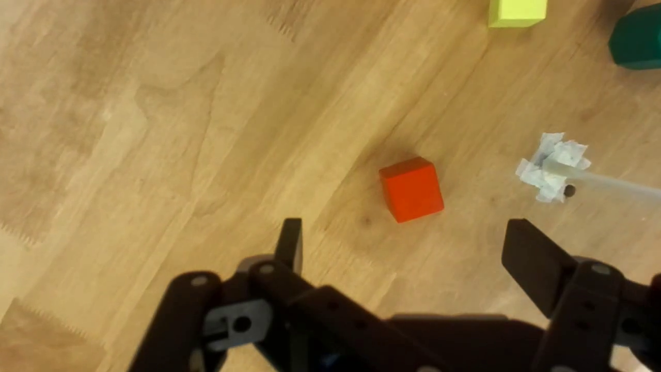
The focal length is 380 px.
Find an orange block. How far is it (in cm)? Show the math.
Position in the image: (409, 181)
Opposite edges: (403, 161), (420, 216)
Span in pixels = √((420 − 403)² + (216 − 161)²) = 58 px
Actual span ≈ 3.8 cm
Distance from the camera = focal length × actual span ÷ span in pixels = 380 × 3.8 ÷ 58 = 24.9 cm
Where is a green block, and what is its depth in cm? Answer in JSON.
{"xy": [634, 43], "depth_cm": 23.8}
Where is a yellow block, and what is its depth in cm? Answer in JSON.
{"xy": [503, 17], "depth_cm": 22.3}
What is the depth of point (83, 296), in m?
0.283
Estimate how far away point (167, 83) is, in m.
0.250
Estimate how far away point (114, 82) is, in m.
0.249
